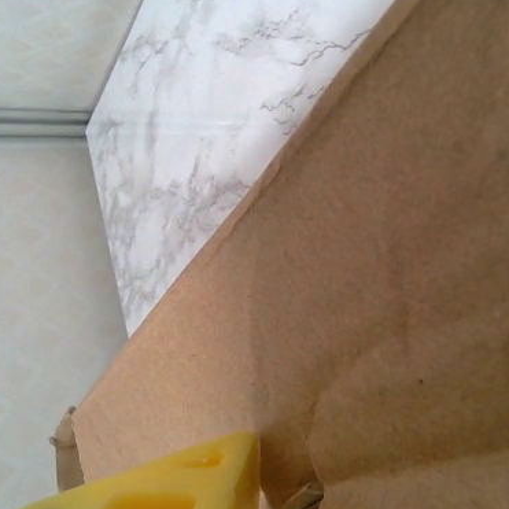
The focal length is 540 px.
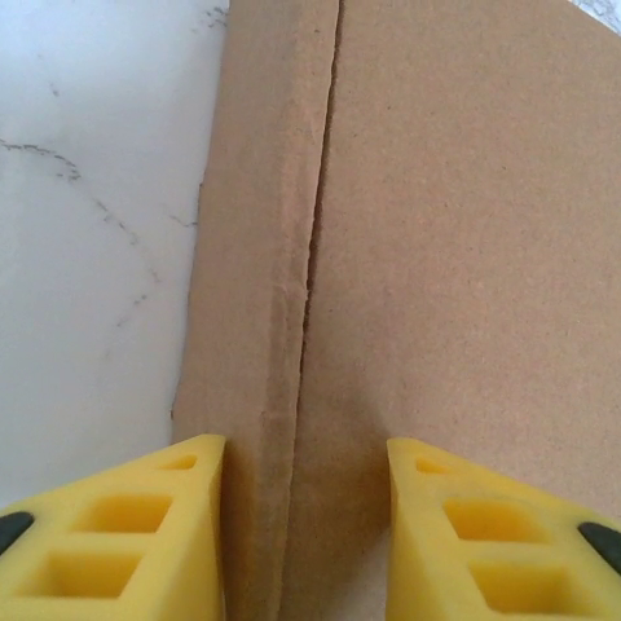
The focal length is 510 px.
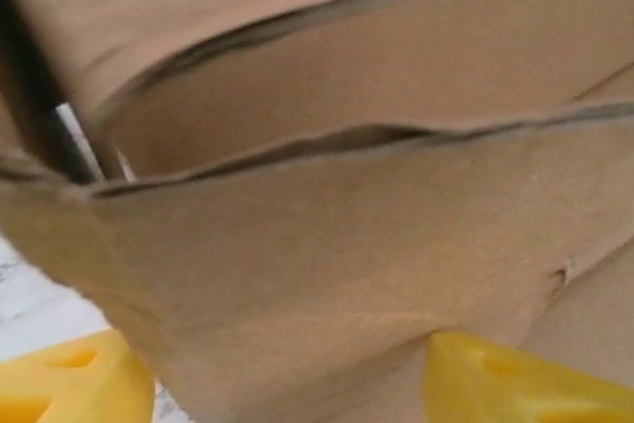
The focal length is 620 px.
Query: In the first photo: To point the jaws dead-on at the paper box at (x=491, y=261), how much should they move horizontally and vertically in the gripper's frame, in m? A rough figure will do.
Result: 0.02 right, 0.05 up
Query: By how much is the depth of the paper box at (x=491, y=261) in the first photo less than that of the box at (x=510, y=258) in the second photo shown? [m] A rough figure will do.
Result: 0.08
